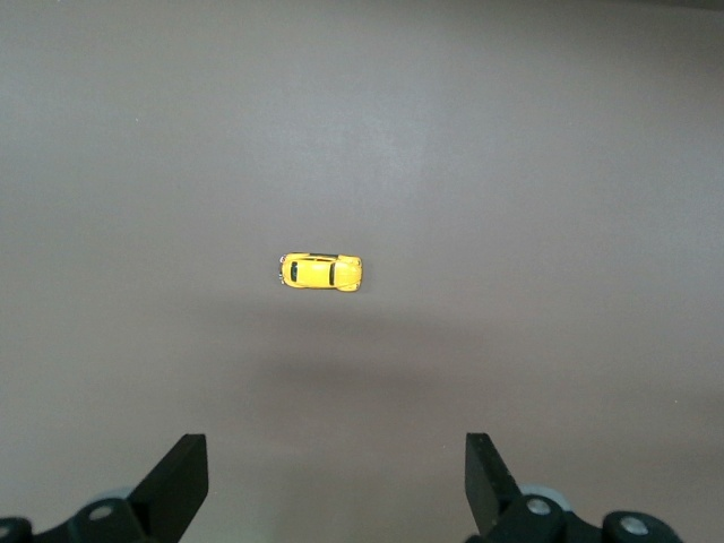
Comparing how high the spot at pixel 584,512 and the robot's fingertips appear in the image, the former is lower.
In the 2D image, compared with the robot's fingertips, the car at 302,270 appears higher.
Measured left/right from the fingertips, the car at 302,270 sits 7 centimetres to the left.
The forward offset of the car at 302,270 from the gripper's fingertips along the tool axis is 41 centimetres.
